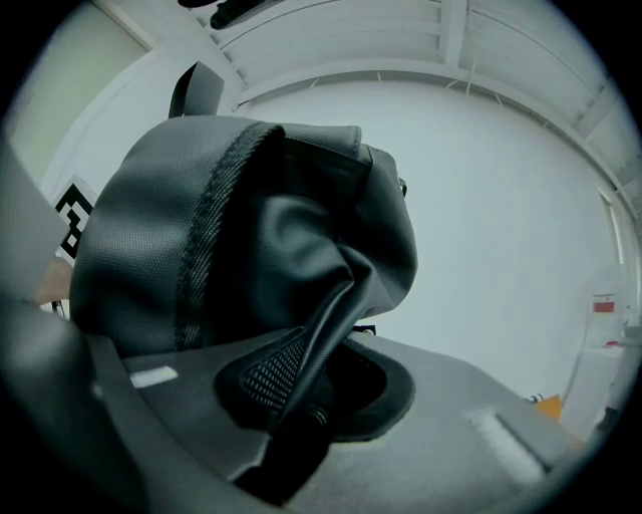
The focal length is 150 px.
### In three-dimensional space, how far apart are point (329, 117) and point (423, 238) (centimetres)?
86.7

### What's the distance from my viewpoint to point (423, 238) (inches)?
18.8

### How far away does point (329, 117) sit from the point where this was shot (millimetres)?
731

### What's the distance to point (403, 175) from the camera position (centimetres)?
54.4

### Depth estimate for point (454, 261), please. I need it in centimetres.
44.8

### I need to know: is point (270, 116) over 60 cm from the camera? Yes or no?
yes

